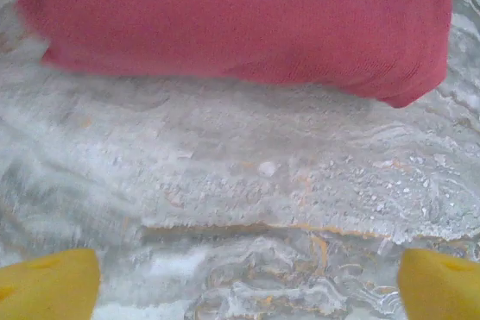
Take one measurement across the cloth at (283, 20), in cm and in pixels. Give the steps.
Real size ≈ 21.3 cm
Edge pixels: (26, 20), (450, 20)
Apparent size = 450 - 26 = 424 px
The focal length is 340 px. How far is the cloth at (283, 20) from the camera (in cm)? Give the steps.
Distance from the camera = focal length × real size / apparent size = 340 × 21.3 / 424 = 17.1 cm
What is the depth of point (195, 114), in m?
0.221
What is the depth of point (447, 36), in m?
0.181
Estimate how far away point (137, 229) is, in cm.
21.0
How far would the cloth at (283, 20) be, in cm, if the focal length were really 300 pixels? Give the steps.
Distance from the camera = focal length × real size / apparent size = 300 × 21.3 / 424 = 15.1 cm
